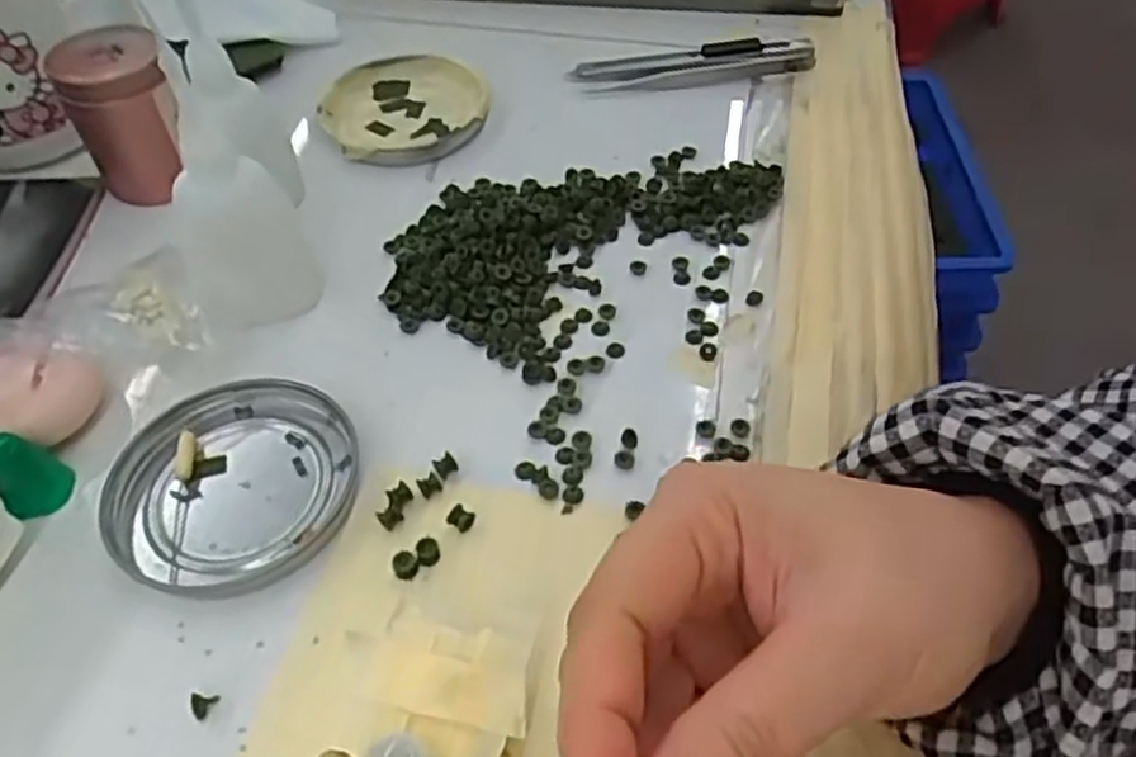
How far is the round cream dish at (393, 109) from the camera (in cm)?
44.4
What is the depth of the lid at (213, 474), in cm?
30.1
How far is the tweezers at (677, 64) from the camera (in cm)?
47.8
